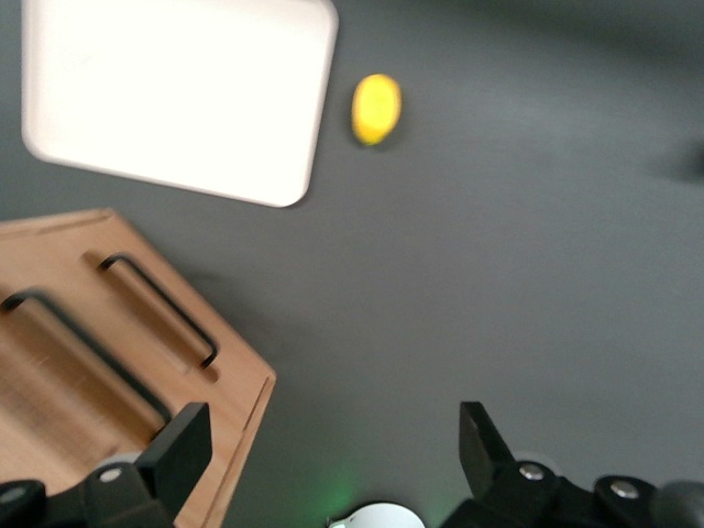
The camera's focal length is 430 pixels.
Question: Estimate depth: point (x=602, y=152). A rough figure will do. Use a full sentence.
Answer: The range from the camera to point (x=602, y=152) is 23 in.

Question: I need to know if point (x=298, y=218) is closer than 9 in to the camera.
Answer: no

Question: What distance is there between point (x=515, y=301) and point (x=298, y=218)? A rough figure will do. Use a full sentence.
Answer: The vector from point (x=515, y=301) to point (x=298, y=218) has a length of 13 in.

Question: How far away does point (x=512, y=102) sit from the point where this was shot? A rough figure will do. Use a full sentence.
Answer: Point (x=512, y=102) has a depth from the camera of 22 in.

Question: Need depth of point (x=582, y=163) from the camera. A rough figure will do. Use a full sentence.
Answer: From the lens, point (x=582, y=163) is about 23 in away.

